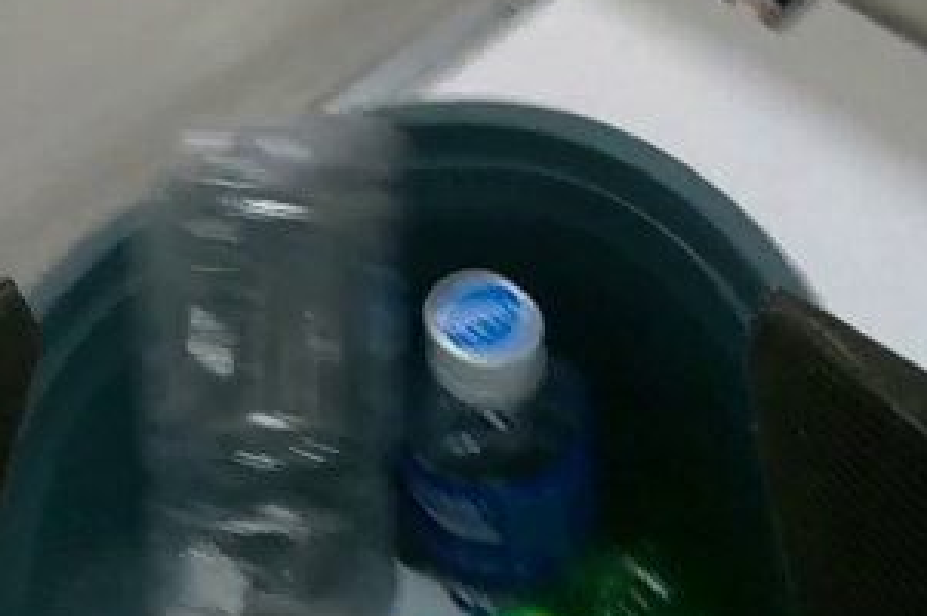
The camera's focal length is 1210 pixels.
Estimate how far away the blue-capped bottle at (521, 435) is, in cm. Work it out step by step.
Physical size: about 5.7 cm
Edge pixels: (411, 435), (592, 435)
Size in the image = 592 - 411 = 181 px
Distance from the camera = focal length * physical size / size in the image = 1210 * 5.7 / 181 = 38.1 cm
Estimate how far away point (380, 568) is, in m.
0.343
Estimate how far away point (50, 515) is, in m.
0.328
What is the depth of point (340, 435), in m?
0.318
